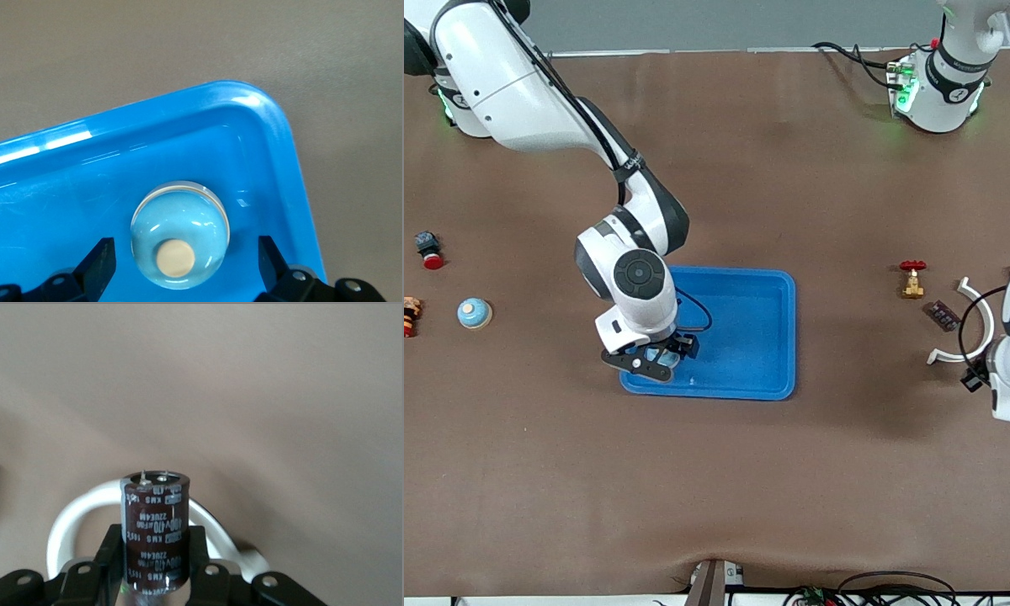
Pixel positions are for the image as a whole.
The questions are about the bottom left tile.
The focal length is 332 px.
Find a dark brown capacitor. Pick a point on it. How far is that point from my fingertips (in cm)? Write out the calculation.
Where the fingertips would meet: at (156, 555), depth ≈ 16.4 cm
Dark brown capacitor: at (154, 516), depth ≈ 13.5 cm
Forward = object depth − fingertip depth = 13.5 − 16.4 = -2.9 cm
Right of the fingertips ≈ 0.1 cm
Down from the fingertips ≈ -2.7 cm
Total distance = √(forward² + right² + down²) = √((-2.9)² + 0.1² + (-2.7)²) = 4.0 cm
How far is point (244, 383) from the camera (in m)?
0.22
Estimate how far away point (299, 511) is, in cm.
22.4
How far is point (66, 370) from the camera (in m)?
0.26
